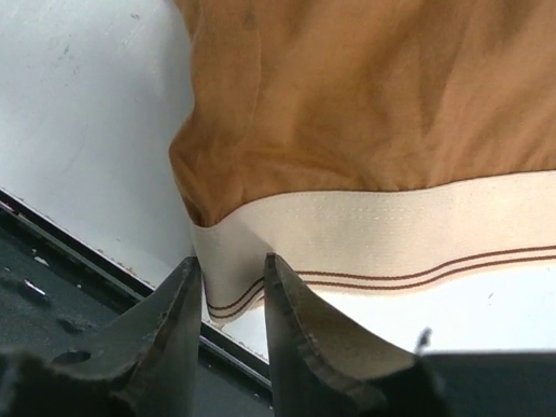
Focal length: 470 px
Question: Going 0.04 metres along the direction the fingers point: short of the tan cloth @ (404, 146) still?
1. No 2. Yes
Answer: 1.

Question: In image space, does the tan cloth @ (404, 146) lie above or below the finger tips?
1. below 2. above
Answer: 2.

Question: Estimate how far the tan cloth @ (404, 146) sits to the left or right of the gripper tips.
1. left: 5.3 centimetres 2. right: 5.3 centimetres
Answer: 2.

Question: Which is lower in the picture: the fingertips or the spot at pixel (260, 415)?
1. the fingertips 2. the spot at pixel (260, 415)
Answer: 2.

